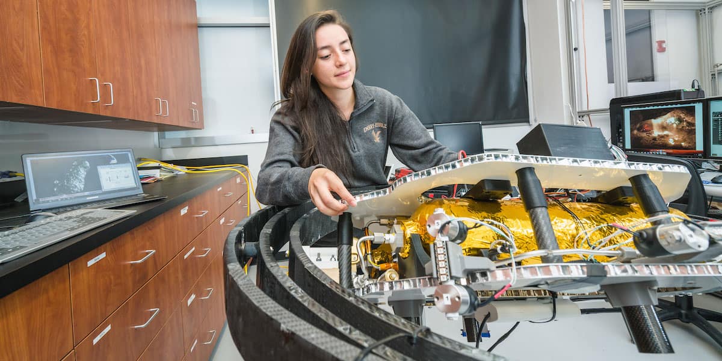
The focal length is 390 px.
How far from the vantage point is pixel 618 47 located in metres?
3.18

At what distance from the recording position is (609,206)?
2.05 ft

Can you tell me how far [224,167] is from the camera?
10.7 feet

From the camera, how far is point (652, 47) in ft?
11.8

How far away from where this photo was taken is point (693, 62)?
356cm

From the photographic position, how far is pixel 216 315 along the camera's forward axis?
2150 millimetres

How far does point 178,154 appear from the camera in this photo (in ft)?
11.1

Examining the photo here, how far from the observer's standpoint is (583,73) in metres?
3.34

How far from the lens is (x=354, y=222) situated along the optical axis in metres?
0.74

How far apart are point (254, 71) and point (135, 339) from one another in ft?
9.08

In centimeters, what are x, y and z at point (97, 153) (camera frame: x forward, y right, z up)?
(148, -99, 10)

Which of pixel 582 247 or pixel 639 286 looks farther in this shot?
pixel 582 247

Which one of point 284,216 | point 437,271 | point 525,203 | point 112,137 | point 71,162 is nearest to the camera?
point 437,271

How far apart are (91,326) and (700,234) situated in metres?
1.15

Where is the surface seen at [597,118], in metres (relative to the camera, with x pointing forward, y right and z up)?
(3.30, 1.99, 0.52)

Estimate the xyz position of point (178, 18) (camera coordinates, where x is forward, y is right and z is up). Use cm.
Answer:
(275, -128, 113)

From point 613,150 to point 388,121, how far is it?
575 mm

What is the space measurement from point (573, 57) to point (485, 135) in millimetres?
963

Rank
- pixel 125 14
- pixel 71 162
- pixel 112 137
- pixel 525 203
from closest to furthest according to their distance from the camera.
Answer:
pixel 525 203
pixel 71 162
pixel 125 14
pixel 112 137

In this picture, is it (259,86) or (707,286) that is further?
(259,86)

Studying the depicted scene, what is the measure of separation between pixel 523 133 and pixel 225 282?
383cm

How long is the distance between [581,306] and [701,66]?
285cm

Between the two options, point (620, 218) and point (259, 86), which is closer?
point (620, 218)
